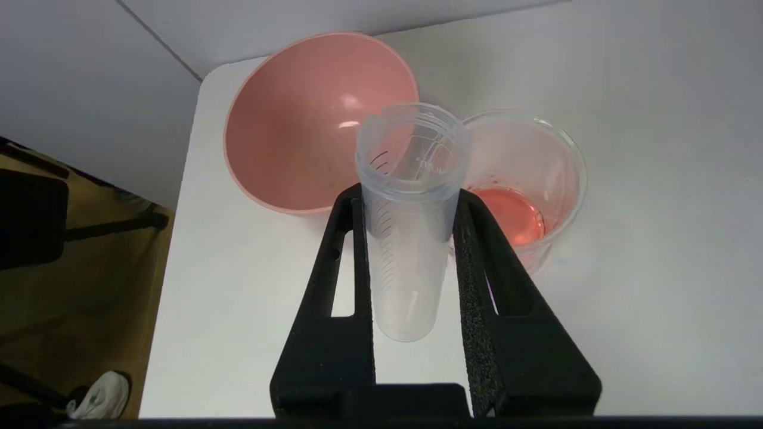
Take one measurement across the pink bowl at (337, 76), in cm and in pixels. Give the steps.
Real size: about 14.7 cm
Edges: (251, 198), (371, 37)
Apparent size = sqrt((371 - 251)^2 + (198 - 37)^2) = 201 px
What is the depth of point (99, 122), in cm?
51.2
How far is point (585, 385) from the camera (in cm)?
6.4
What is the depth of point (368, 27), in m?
0.37
